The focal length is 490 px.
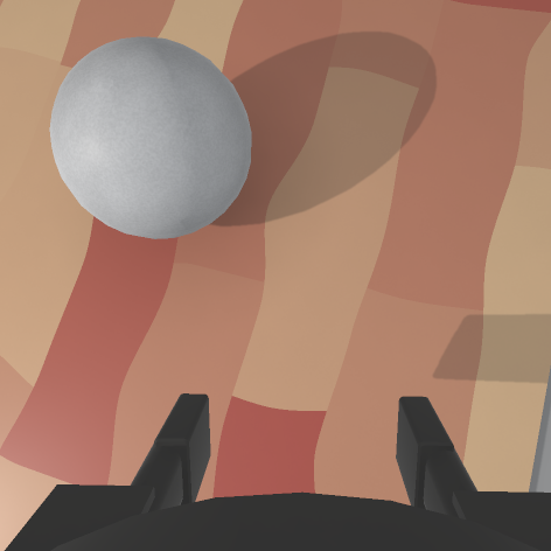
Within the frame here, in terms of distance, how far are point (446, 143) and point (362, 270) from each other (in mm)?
61

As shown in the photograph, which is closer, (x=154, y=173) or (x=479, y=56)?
(x=154, y=173)

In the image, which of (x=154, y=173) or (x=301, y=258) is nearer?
(x=154, y=173)

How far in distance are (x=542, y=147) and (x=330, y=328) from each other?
0.345ft

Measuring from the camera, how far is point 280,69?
21.4 cm

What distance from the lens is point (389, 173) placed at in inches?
7.59

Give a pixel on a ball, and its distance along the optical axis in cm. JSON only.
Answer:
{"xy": [151, 137], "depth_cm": 14.4}

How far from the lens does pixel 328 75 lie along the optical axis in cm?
20.9

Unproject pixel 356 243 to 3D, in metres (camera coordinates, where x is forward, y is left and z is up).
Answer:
(0.188, -0.031, 0.012)

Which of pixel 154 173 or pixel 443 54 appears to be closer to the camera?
pixel 154 173

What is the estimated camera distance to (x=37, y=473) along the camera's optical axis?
0.617ft

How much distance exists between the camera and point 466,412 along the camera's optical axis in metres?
0.166

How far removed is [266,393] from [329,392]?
0.023m

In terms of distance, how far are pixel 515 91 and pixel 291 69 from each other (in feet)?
0.299

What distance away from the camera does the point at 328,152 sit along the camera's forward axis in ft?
0.655

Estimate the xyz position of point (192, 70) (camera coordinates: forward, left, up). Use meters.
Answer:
(0.151, 0.025, 0.062)

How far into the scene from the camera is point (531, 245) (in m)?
0.176

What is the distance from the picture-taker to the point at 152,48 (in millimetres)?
151
